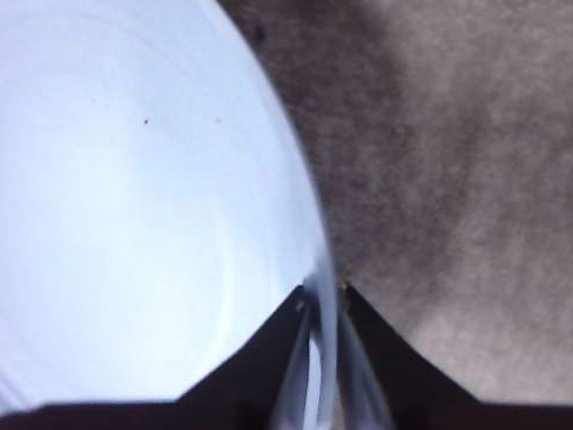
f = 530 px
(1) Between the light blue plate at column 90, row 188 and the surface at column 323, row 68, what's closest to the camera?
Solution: the surface at column 323, row 68
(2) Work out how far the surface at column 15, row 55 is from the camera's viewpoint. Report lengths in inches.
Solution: 6 inches
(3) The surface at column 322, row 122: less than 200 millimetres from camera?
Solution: yes
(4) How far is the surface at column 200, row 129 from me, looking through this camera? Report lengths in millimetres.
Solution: 138 millimetres
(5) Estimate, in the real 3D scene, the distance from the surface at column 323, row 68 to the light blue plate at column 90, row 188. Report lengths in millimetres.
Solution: 78 millimetres
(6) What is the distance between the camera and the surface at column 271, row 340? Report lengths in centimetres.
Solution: 10 centimetres
